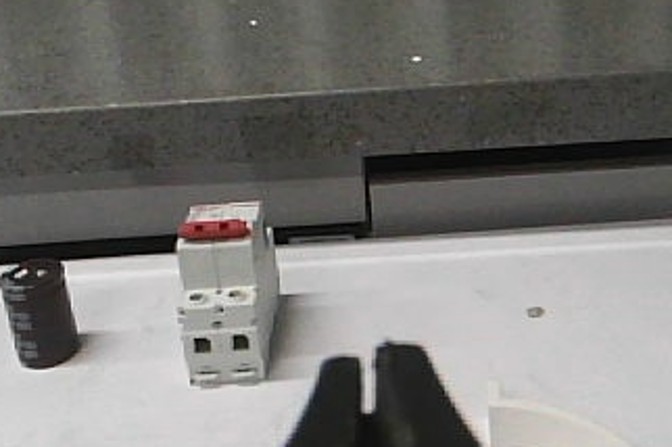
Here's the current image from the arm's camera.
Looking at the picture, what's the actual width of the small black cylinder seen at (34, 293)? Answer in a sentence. The small black cylinder seen at (34, 293) has a width of 29 millimeters.
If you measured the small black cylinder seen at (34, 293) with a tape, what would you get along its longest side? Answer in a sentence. Along its longest axis, the small black cylinder seen at (34, 293) measures 52 millimeters.
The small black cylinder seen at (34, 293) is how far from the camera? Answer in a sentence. The estimated depth of the small black cylinder seen at (34, 293) from the camera is 494 millimeters.
